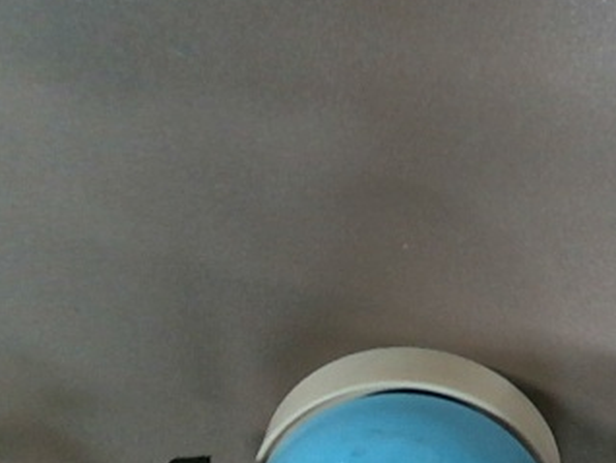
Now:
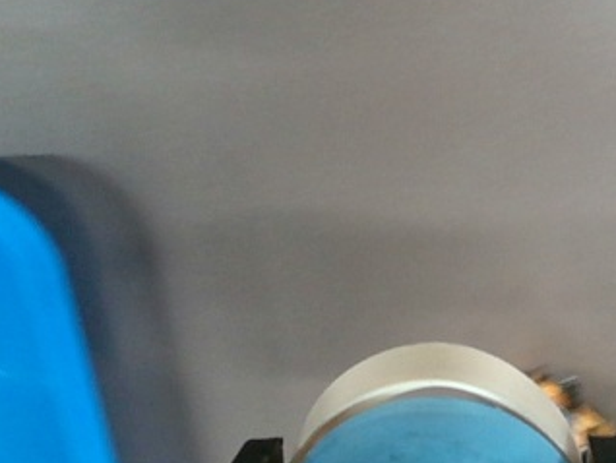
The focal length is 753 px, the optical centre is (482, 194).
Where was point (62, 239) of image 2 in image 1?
out of view
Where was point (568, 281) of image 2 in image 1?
out of view
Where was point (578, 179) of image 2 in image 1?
out of view
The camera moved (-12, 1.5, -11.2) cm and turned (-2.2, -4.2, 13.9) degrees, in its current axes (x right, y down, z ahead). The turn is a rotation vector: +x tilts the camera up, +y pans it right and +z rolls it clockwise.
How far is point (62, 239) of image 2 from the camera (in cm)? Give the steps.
Same point in image 1: out of view, so can't triangulate
Depth by eye ≈ 27.5 cm
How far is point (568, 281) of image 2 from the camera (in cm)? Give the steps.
Same point in image 1: out of view, so can't triangulate
Depth by eye ≈ 27.4 cm
